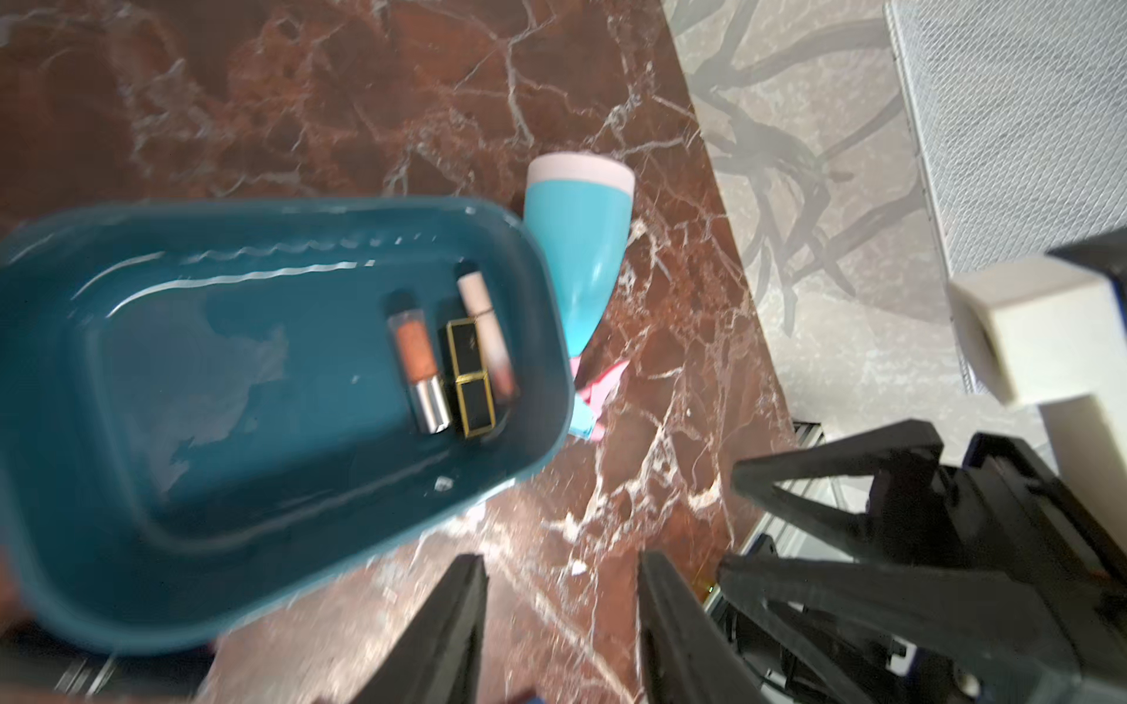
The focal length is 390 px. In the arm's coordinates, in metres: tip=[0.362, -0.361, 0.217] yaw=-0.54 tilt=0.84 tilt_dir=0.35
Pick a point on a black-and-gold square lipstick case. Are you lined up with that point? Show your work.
Black-and-gold square lipstick case: at (471, 377)
Spot straight below the gripper: (383, 472)
Offset right in the picture ≈ 0.049 m
Offset up in the picture ≈ 0.058 m
Picture right, in the arm's axes = (cos(yaw), sin(yaw)) = (cos(-0.54), sin(-0.54)) = (0.858, -0.514)
Picture up, in the arm's axes = (-sin(yaw), cos(yaw)) = (0.514, 0.858)
Move = offset right × picture right + offset up × picture up = 0.049 × (0.858, -0.514) + 0.058 × (0.514, 0.858) = (0.072, 0.025) m
Goal = tip + move = (0.362, -0.361) + (0.072, 0.025) = (0.434, -0.336) m
Length of the move = √(0.072² + 0.025²) = 0.076 m
Lined up (within 0.02 m)? 0.076 ≥ 0.02, so no
